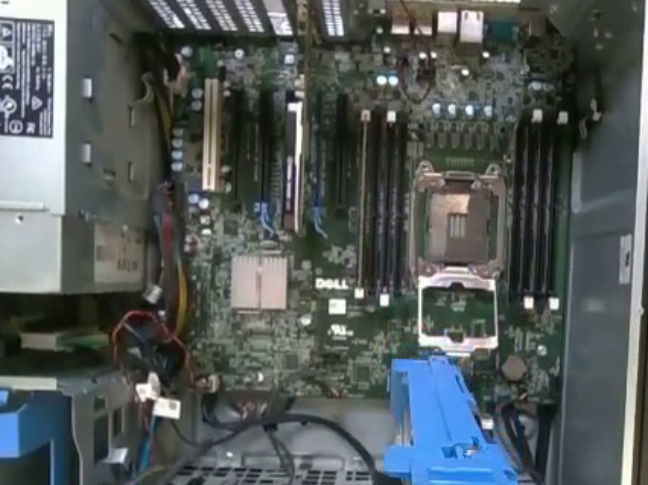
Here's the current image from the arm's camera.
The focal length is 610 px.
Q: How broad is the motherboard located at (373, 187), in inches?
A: Approx. 12.2 inches
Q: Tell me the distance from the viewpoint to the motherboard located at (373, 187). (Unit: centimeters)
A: Approx. 49.1 centimeters
